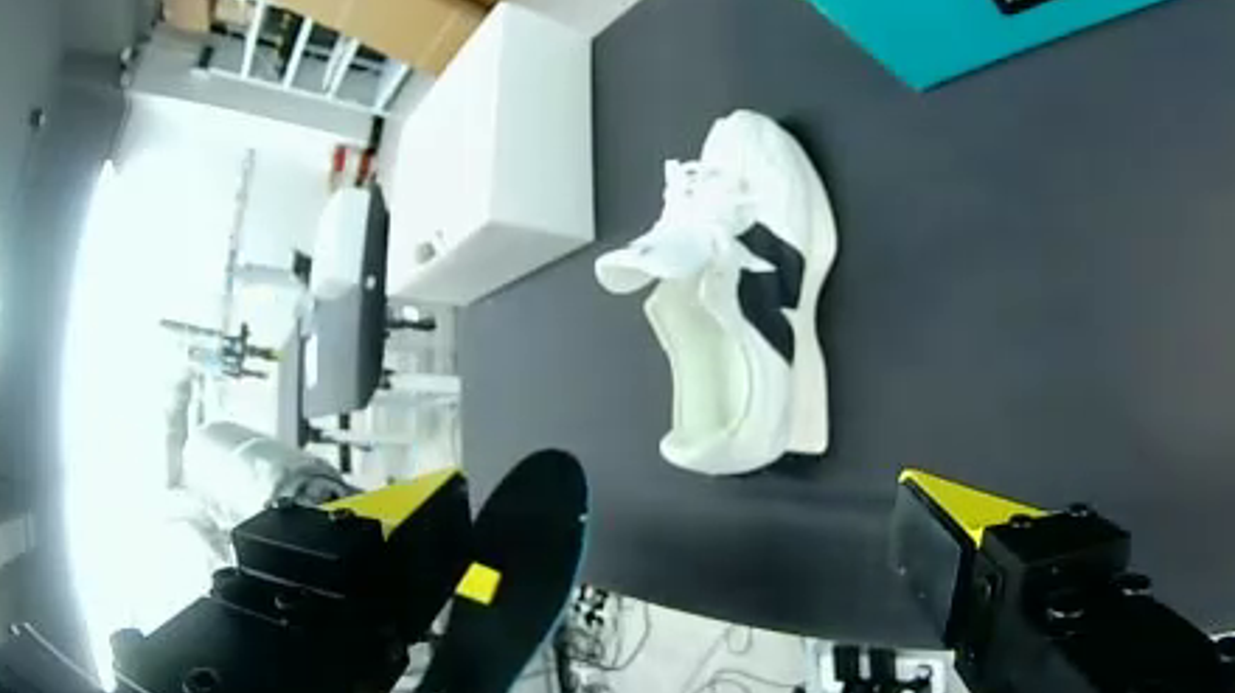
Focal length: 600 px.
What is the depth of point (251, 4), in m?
3.364
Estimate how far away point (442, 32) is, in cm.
336.4
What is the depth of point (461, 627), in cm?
29.4
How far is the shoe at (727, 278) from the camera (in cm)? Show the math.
True size ≈ 23.6 cm
Edge pixels: (686, 163), (790, 453)
Size in pixels = √((790 − 686)² + (453 − 163)²) = 308 px
Distance from the camera = focal length × true size ÷ size in pixels = 600 × 23.6 ÷ 308 = 46.0 cm
